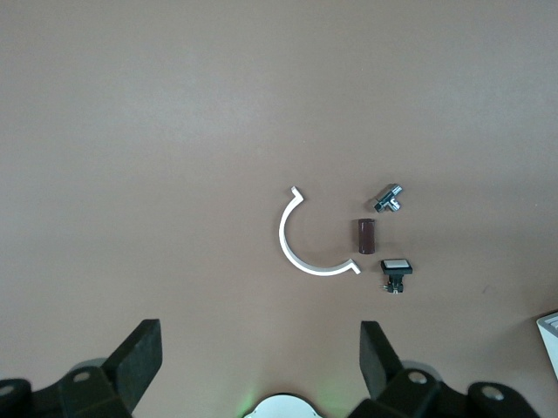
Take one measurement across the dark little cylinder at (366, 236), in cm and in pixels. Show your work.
True size ~ 6.4 cm
Edge pixels: (366, 219), (366, 253)
Size in the image = 253 - 219 = 34 px
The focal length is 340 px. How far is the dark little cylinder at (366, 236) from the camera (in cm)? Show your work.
Depth = focal length * true size / size in the image = 340 * 6.4 / 34 = 64.0 cm
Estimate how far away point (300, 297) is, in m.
0.670
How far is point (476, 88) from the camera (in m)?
0.567
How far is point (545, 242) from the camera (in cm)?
61.0
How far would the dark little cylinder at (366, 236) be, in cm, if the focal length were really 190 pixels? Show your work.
Depth = focal length * true size / size in the image = 190 * 6.4 / 34 = 35.8 cm
